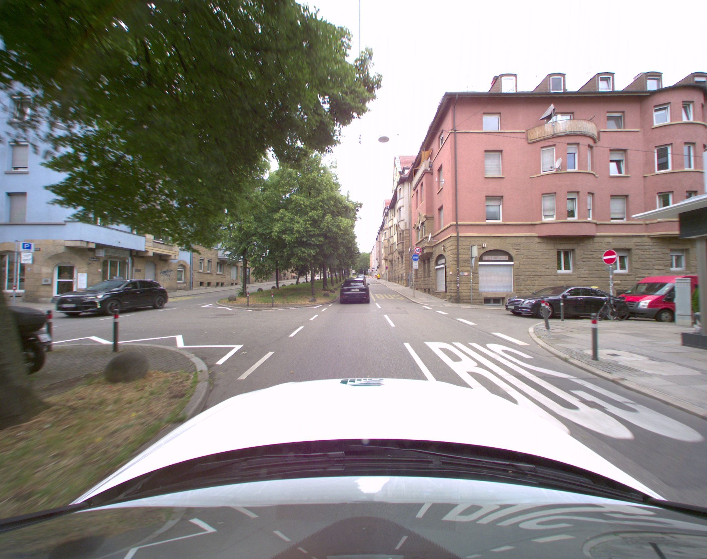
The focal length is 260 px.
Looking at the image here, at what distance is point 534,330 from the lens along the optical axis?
8.08m

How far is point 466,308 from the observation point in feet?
52.4

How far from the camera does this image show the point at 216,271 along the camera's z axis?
112 ft

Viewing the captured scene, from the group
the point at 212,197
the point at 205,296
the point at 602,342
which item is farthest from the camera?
the point at 205,296

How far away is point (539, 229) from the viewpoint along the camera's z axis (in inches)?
720

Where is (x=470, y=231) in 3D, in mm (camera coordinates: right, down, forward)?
(7805, -3239, 18512)

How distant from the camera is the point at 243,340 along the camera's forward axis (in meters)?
6.72

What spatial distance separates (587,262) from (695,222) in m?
15.3

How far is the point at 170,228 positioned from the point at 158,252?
75.7 ft

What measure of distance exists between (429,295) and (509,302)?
11.1m

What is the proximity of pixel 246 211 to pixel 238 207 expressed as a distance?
0.40 m

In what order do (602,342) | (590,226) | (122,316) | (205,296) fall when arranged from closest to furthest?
(122,316) → (602,342) → (590,226) → (205,296)

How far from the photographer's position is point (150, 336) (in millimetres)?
7261

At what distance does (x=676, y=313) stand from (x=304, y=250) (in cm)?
1847

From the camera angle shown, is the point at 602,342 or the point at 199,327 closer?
the point at 602,342

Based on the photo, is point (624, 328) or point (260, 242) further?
point (260, 242)

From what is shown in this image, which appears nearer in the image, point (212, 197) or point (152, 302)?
point (212, 197)

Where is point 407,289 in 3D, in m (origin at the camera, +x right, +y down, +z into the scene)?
(5.80, 1.34, 30.95)

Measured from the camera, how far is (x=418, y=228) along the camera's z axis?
2689 centimetres

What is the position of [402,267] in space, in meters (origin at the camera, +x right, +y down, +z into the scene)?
(6.58, -1.51, 39.33)

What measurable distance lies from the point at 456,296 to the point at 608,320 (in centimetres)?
857

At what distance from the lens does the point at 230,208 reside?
4695 mm

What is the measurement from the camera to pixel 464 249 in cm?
1836
